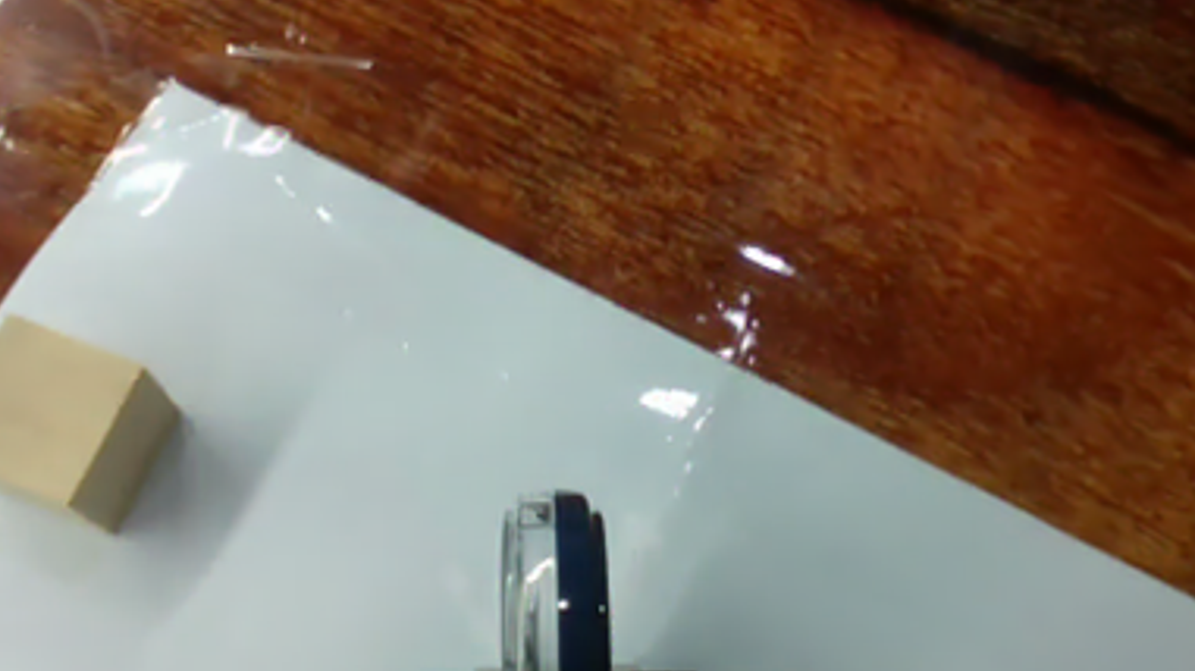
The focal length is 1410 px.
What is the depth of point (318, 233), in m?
0.319
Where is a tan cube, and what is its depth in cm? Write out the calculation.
Location: (64, 415)
Endpoints: (22, 493), (99, 349)
Span in the image = √((99 − 22)² + (493 − 349)²) = 163 px
Physical span ≈ 3.0 cm
Depth = focal length × physical span ÷ span in the image = 1410 × 3.0 ÷ 163 = 26.0 cm
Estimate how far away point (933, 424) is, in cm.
30.6
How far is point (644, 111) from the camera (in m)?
0.333
